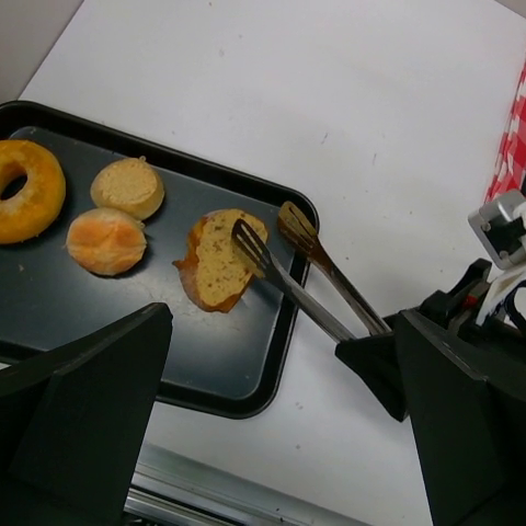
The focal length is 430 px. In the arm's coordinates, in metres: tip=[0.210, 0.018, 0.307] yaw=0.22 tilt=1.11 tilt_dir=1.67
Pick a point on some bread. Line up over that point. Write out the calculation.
Bread: pixel (216, 278)
Where the gripper would land: (221, 342)
Offset right in the image ≈ -0.009 m
Offset up in the image ≈ 0.060 m
Image right, in the arm's axes = (cos(yaw), sin(yaw)) = (cos(0.22), sin(0.22)) = (0.976, 0.218)
Image up, in the arm's axes = (-sin(yaw), cos(yaw)) = (-0.218, 0.976)
Move = offset right × image right + offset up × image up = -0.009 × (0.976, 0.218) + 0.060 × (-0.218, 0.976) = (-0.022, 0.057) m
New position = tip + move = (0.210, 0.018) + (-0.022, 0.057) = (0.188, 0.075) m
Distance to move = √((-0.022)² + 0.057²) = 0.061 m
Lined up to begin with (within 0.02 m)? 0.061 ≥ 0.02, so no
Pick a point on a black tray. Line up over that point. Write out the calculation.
Black tray: pixel (21, 300)
Where the gripper would land: (221, 342)
Offset right in the image ≈ -0.187 m
Offset up in the image ≈ 0.035 m
Image right, in the arm's axes = (cos(yaw), sin(yaw)) = (cos(0.22), sin(0.22)) = (0.976, 0.218)
Image up, in the arm's axes = (-sin(yaw), cos(yaw)) = (-0.218, 0.976)
Move = offset right × image right + offset up × image up = -0.187 × (0.976, 0.218) + 0.035 × (-0.218, 0.976) = (-0.190, -0.007) m
New position = tip + move = (0.210, 0.018) + (-0.190, -0.007) = (0.020, 0.011) m
Distance to move = √((-0.190)² + (-0.007)²) = 0.190 m
Lined up to begin with (within 0.02 m)? 0.190 ≥ 0.02, so no
